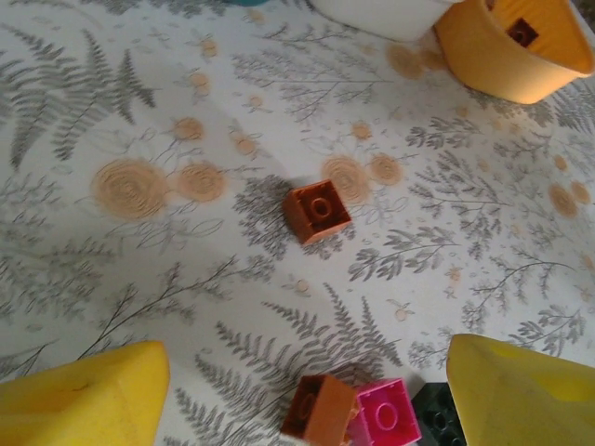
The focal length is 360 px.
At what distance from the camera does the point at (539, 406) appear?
2.3 in
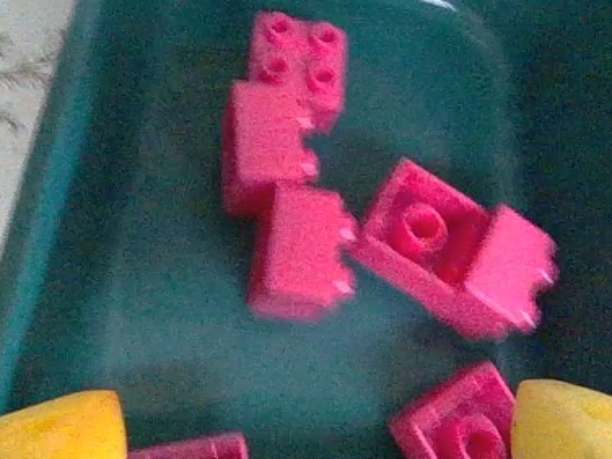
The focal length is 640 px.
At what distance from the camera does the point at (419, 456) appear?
7.2 in
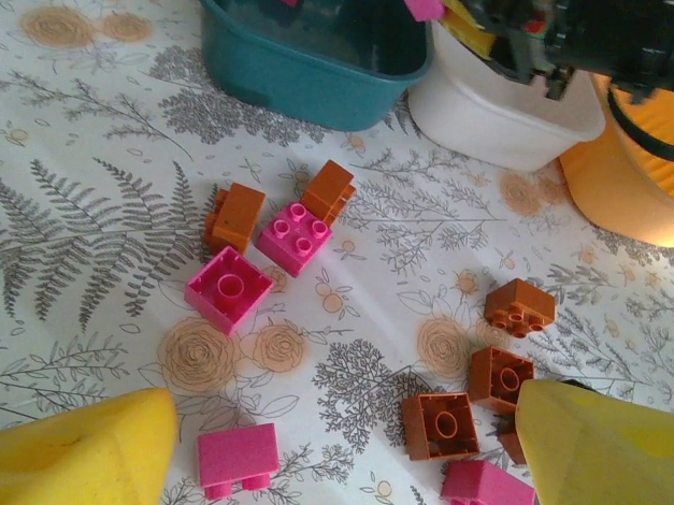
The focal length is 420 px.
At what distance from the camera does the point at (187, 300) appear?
8.4 in
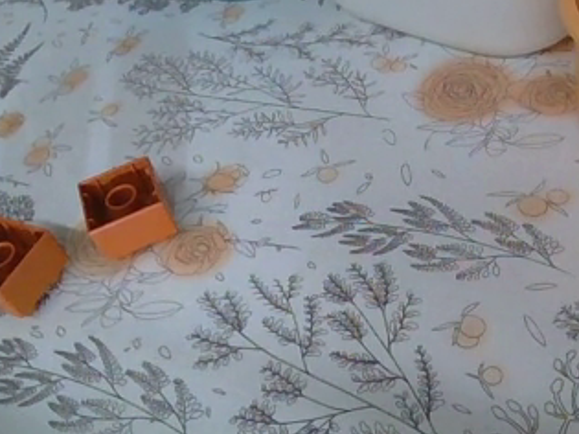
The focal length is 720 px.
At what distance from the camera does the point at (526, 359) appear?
9.4 in
